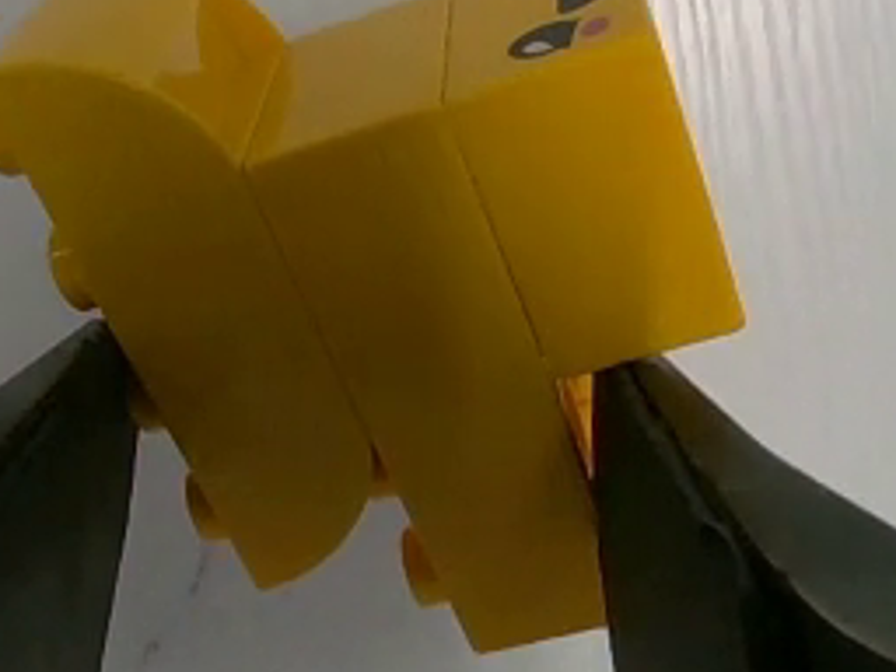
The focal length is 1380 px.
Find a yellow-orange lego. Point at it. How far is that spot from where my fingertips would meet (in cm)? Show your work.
Where the fingertips would meet: at (366, 362), depth ≈ 14.9 cm
Yellow-orange lego: at (358, 243), depth ≈ 12.5 cm
Forward = object depth - fingertip depth = 12.5 - 14.9 = -2.4 cm
Right of the fingertips ≈ 0.0 cm
Down from the fingertips ≈ -1.3 cm
Distance = √(forward² + right² + down²) = √((-2.4)² + 0.0² + (-1.3)²) = 2.7 cm
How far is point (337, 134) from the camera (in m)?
0.121
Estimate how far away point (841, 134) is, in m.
0.248
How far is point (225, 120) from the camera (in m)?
0.125
